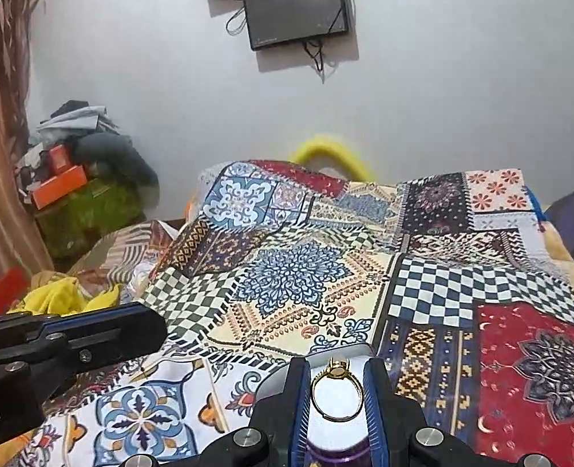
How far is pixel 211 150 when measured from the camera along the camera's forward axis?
5.361ft

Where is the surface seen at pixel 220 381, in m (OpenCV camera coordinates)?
(-0.063, 0.131, 0.296)

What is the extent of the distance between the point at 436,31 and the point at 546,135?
60.2 centimetres

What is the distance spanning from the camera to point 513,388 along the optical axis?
20.4cm

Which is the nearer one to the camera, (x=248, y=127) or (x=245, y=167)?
(x=245, y=167)

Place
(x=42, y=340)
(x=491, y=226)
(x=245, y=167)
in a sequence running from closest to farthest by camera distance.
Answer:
(x=42, y=340) < (x=491, y=226) < (x=245, y=167)

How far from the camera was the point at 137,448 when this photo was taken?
0.723 ft

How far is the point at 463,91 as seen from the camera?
46.22 inches

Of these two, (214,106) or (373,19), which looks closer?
(373,19)

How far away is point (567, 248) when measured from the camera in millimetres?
994

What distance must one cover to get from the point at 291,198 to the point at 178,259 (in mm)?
242

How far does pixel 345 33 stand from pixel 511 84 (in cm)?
66.4

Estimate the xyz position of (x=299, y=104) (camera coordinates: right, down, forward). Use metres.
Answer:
(0.039, -0.541, 1.416)

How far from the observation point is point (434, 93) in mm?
1219

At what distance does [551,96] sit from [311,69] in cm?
97.6

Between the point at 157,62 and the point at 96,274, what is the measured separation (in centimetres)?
105.5

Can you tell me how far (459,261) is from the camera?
0.501 m

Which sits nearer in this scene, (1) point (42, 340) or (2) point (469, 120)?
(1) point (42, 340)

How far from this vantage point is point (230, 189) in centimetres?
73.3

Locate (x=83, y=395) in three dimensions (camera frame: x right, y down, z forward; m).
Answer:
(-0.206, 0.148, 0.280)

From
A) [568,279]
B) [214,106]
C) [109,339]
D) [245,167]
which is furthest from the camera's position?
[214,106]

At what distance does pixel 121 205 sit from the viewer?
5.563ft

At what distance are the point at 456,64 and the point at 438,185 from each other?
0.744m
